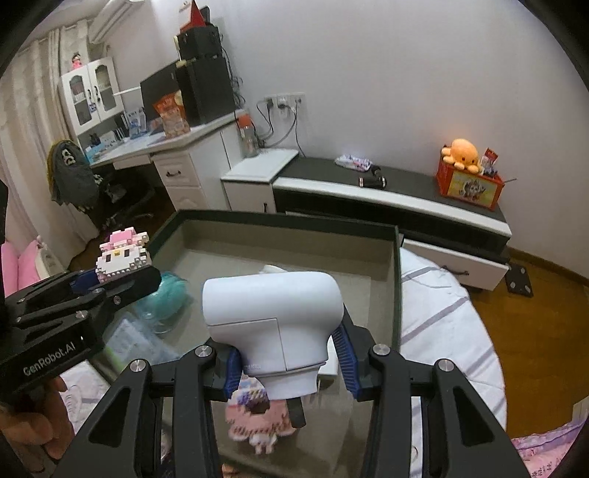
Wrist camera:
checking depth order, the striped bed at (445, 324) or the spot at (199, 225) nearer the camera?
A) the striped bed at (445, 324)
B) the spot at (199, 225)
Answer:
A
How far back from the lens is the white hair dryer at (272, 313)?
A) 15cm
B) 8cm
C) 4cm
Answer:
B
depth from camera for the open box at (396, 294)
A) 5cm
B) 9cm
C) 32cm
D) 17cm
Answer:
D
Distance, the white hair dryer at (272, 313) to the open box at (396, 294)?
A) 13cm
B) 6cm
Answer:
A
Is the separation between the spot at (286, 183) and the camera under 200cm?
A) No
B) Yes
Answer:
B
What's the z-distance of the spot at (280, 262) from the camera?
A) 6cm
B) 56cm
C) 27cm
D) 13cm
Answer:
C
